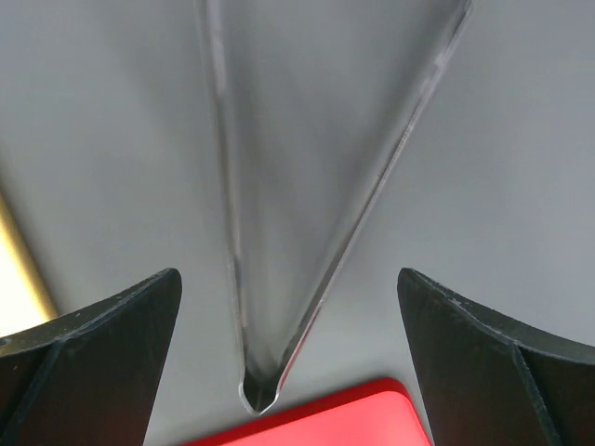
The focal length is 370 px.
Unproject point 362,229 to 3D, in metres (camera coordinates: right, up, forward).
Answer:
(0.034, -0.002, 0.191)

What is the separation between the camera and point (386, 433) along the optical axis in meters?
0.22

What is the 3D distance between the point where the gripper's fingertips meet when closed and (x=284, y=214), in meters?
0.05

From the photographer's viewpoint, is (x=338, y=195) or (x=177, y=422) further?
(x=177, y=422)

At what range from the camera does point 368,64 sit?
6.75 inches

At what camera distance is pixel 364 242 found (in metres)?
0.19

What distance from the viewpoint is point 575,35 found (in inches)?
6.44

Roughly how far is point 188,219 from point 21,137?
0.10 m

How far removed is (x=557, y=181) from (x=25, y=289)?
0.974ft

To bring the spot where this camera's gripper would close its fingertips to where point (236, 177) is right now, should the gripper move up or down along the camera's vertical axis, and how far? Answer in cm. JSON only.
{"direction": "up", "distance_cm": 4.5}

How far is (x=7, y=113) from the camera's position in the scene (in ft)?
0.62

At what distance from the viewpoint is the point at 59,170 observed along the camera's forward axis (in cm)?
19.4

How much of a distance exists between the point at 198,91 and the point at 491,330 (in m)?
0.16

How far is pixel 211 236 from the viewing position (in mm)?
197

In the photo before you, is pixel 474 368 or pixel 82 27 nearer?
pixel 474 368

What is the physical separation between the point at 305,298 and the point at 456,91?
0.13m

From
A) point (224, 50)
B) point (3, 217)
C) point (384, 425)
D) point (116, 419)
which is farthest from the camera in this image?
point (384, 425)

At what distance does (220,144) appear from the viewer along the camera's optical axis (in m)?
0.18

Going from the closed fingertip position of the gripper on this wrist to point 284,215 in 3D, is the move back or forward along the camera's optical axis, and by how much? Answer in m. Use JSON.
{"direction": "forward", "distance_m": 0.043}

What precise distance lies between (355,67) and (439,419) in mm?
149

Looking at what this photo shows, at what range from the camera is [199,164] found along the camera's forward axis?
188 millimetres

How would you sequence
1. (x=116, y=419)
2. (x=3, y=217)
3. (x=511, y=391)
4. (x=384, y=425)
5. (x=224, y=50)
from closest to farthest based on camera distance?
(x=511, y=391)
(x=116, y=419)
(x=224, y=50)
(x=3, y=217)
(x=384, y=425)

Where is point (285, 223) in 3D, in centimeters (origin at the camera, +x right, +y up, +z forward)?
(-0.6, 0.1, 19.3)

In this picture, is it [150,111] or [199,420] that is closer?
[150,111]

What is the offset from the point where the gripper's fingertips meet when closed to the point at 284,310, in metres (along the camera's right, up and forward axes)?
(-0.004, -0.027, 0.056)

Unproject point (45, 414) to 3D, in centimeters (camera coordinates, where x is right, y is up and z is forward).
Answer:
(-4.8, -3.6, 6.8)

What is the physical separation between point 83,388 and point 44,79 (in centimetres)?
17.2
